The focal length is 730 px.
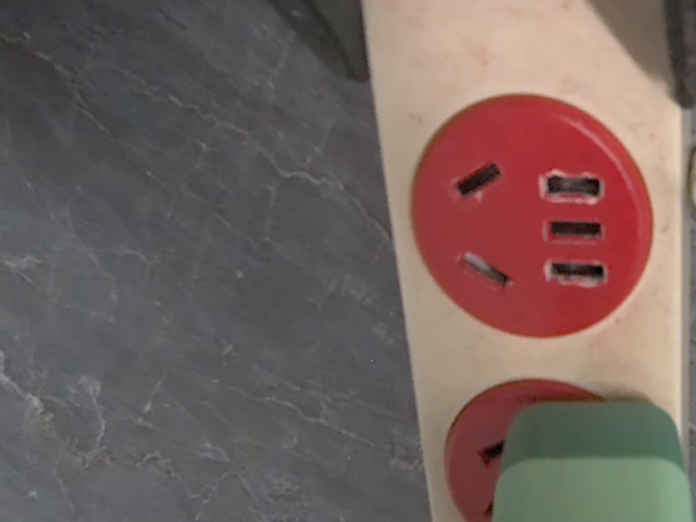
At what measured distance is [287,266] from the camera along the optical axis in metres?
0.17

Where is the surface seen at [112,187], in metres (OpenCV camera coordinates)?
(-0.046, -0.016, 0.181)

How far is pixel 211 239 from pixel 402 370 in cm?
4.9

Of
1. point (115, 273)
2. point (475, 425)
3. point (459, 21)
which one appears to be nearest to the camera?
point (459, 21)

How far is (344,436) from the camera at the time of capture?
18.8 centimetres

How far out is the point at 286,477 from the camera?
0.666ft

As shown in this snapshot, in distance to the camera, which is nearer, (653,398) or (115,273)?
(653,398)

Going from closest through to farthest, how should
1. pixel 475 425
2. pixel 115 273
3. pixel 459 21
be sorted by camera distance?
pixel 459 21 → pixel 475 425 → pixel 115 273

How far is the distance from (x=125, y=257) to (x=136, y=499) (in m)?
0.07

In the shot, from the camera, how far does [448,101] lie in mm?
105

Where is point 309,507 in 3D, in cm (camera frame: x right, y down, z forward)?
(-0.6, 5.7, 20.5)

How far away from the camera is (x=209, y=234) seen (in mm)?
177

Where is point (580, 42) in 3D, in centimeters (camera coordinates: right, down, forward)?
(3.0, -2.7, 9.2)

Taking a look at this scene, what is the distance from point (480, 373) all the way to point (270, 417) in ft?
0.28

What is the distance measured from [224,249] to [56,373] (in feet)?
0.21

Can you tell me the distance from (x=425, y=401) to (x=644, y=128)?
57 millimetres

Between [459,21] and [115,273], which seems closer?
[459,21]

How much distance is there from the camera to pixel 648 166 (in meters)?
0.09

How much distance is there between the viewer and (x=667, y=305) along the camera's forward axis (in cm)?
10.1

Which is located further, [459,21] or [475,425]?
[475,425]

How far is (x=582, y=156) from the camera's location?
9.6 centimetres

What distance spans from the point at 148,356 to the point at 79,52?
69 millimetres

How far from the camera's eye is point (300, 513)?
20.7cm
